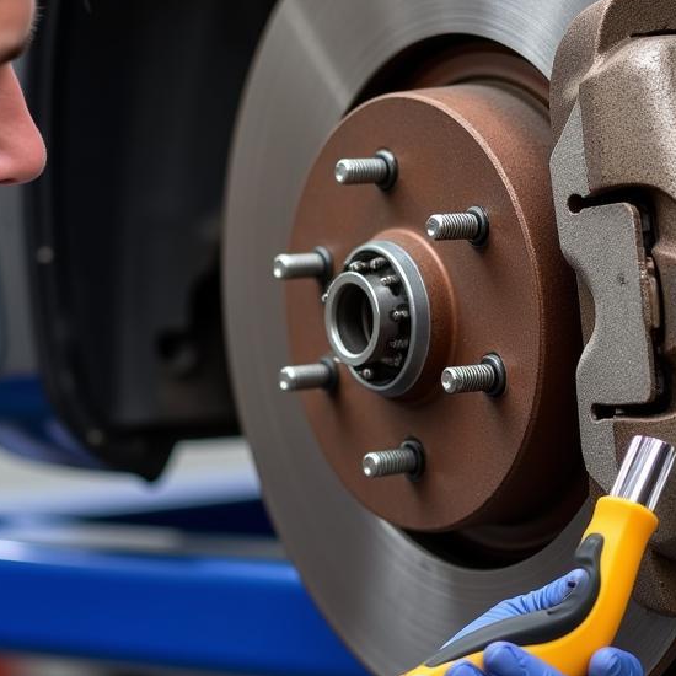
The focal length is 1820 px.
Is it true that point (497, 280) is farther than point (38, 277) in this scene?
No

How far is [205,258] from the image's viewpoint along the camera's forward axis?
1327mm

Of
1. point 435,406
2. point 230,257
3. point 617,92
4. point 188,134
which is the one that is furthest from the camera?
point 188,134

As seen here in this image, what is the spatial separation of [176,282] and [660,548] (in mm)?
620

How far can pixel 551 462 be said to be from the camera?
86cm

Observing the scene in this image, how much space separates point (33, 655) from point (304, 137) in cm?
59

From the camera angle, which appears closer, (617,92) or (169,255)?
(617,92)

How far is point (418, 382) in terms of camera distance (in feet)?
2.88

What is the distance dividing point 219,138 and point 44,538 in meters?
0.37

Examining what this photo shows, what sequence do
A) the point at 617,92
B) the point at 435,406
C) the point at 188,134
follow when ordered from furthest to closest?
1. the point at 188,134
2. the point at 435,406
3. the point at 617,92

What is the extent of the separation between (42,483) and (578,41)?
3.35m

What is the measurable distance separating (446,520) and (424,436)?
42mm

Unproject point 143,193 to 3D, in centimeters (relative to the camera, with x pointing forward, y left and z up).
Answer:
(128, 14, 10)

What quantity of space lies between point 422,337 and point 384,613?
193 mm

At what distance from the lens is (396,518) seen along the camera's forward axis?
93cm

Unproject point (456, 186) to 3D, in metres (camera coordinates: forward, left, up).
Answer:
(0.86, -0.06, 0.07)

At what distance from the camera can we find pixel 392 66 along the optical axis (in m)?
0.97

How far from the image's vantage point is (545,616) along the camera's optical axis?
2.46 ft

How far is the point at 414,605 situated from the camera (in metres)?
0.96

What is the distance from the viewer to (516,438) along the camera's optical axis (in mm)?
836

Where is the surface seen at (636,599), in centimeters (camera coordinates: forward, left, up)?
(79, -13, -11)

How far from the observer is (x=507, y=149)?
0.84 metres

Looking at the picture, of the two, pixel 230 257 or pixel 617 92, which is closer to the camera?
pixel 617 92
